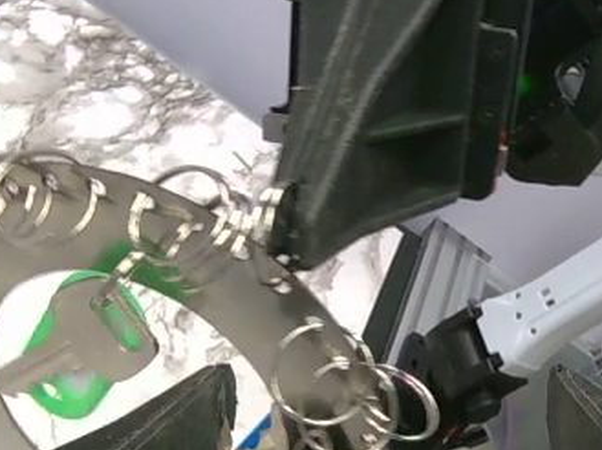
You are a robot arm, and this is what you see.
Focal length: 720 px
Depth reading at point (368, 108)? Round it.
17 centimetres
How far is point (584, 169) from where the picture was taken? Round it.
32 centimetres
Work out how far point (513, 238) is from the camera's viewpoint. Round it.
89 centimetres
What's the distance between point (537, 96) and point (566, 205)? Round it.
58 centimetres
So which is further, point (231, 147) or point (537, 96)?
Point (231, 147)
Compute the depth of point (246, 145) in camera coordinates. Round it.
84 centimetres
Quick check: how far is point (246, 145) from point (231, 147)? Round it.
2 centimetres
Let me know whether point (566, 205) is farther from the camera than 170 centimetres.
No
